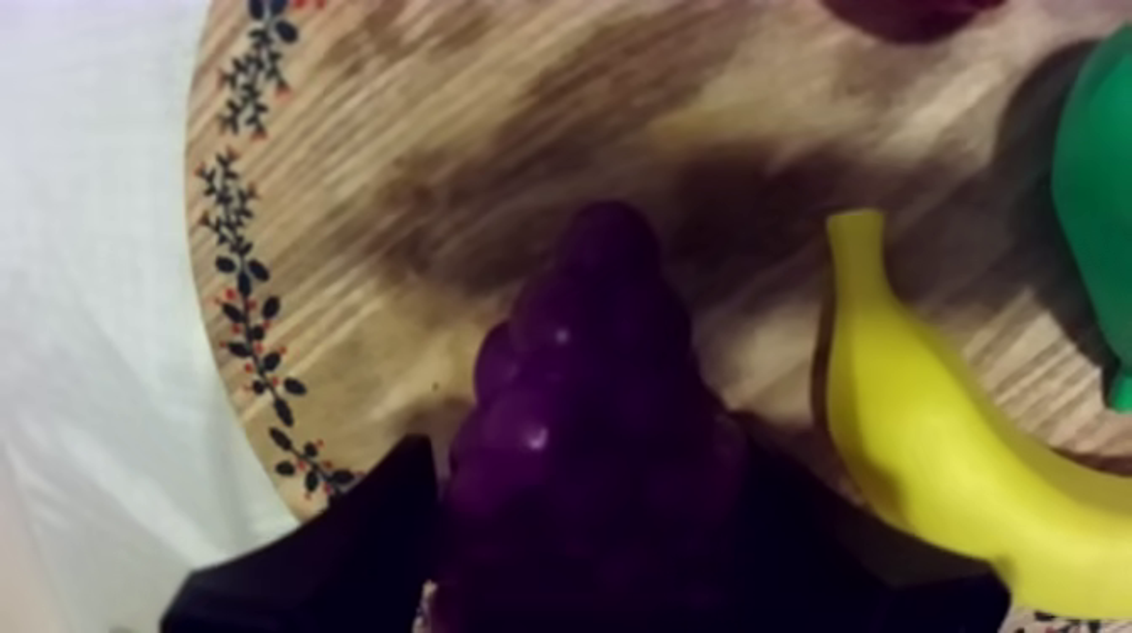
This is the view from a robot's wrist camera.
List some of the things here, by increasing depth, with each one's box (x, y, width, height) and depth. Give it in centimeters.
1. green plastic fruit: [1053, 27, 79, 385], 8.5 cm
2. yellow banana: [827, 210, 305, 408], 11.2 cm
3. round wooden board: [187, 0, 945, 517], 15.9 cm

